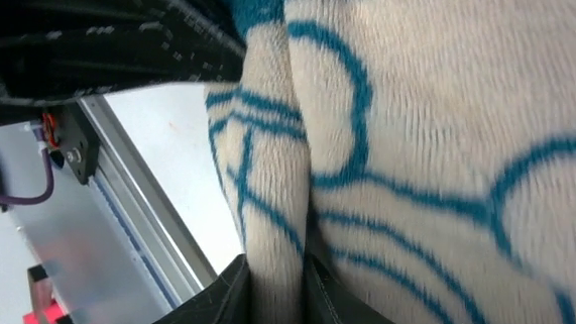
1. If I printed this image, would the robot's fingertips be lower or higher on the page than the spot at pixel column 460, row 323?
higher
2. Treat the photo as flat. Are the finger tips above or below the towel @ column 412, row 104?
below
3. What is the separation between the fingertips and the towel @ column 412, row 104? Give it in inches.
roughly 2.9 in
